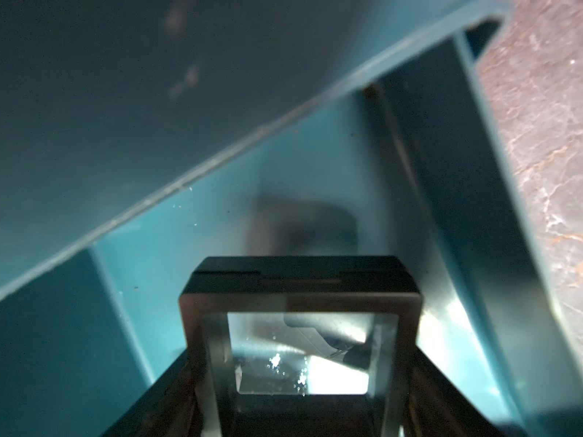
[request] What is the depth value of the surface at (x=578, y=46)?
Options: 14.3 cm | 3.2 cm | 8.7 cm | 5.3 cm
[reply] 14.3 cm
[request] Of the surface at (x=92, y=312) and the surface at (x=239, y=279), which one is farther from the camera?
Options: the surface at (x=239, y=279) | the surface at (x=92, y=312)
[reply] the surface at (x=92, y=312)
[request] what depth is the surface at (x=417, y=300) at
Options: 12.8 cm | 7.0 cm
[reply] 7.0 cm
